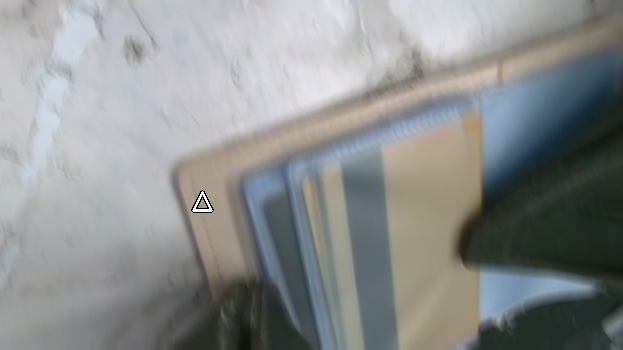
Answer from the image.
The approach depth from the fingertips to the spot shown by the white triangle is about 13 mm.
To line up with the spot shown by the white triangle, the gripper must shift left.
